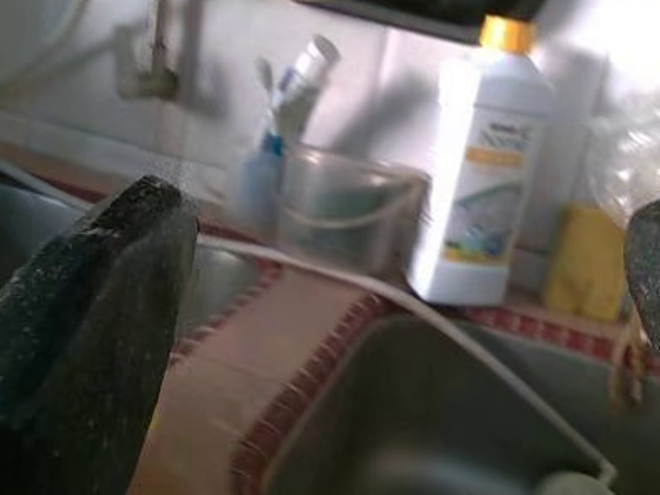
**closest to cam between the surface at (101, 482) and the surface at (146, 131)?**
The surface at (101, 482).

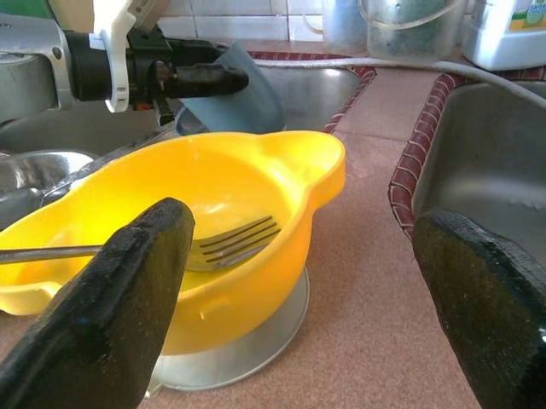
**closest to cam between the surface at (488, 348) and the surface at (155, 172)?**
The surface at (488, 348).

